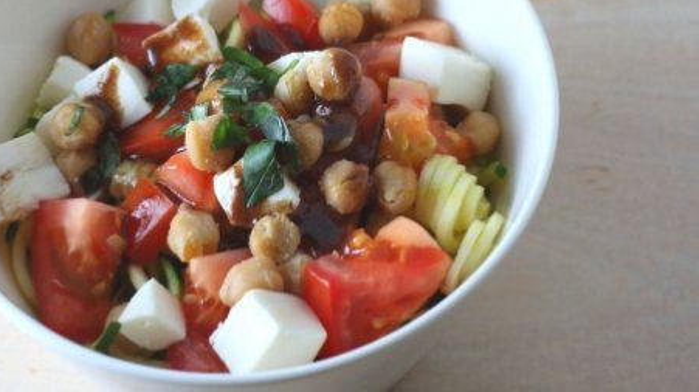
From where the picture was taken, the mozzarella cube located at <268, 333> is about 44 cm away.
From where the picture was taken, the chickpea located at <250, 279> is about 46 cm away.
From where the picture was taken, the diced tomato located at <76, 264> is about 47 cm away.
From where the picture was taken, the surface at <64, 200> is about 48 cm away.
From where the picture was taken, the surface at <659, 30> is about 56 cm away.
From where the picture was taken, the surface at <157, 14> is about 52 cm away.
